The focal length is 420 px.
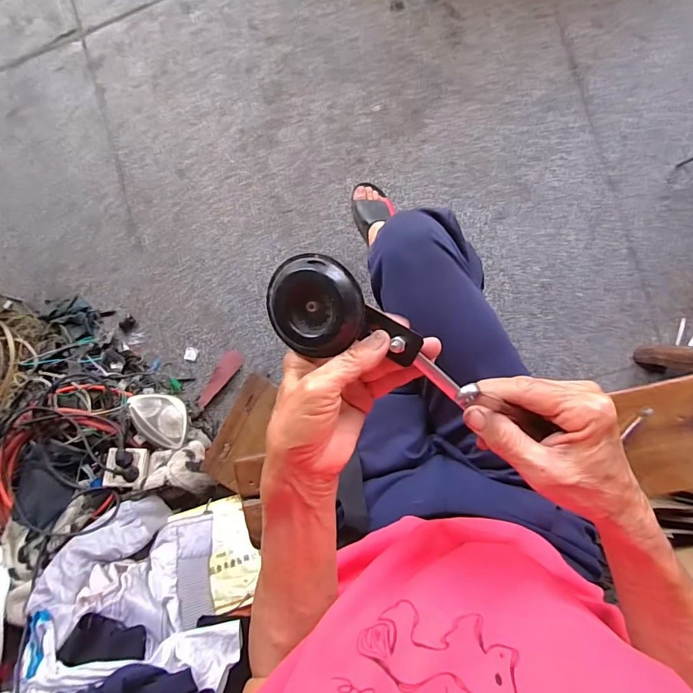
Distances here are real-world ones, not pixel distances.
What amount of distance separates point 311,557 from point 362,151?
3.132 ft

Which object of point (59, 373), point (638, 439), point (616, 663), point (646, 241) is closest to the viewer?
point (616, 663)

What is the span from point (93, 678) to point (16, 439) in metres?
0.568

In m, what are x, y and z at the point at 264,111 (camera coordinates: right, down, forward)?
(-0.207, -0.590, 1.055)

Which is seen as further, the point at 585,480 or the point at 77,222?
the point at 77,222

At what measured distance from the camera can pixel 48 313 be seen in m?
1.102

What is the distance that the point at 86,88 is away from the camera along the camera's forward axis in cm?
112.1

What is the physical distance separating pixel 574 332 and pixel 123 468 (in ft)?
3.565

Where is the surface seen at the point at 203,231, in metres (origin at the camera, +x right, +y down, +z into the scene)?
(-0.364, -0.292, 1.069)

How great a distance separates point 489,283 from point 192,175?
2.598 feet

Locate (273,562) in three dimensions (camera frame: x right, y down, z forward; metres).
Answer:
(-0.055, 0.161, 0.314)

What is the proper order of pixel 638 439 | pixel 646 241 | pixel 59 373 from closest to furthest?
pixel 638 439 → pixel 646 241 → pixel 59 373

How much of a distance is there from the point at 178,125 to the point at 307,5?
1.461 ft

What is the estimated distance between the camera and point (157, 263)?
109.1 cm

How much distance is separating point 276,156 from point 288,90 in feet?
0.551

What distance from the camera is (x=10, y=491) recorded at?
3.401ft

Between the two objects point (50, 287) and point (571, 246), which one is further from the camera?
point (50, 287)

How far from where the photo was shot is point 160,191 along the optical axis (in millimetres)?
1089

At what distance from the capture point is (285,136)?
41.47 inches

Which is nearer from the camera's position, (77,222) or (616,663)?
(616,663)

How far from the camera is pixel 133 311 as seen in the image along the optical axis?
3.603 feet

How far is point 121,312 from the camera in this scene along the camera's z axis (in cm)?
109.8

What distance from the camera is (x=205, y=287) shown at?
40.95 inches
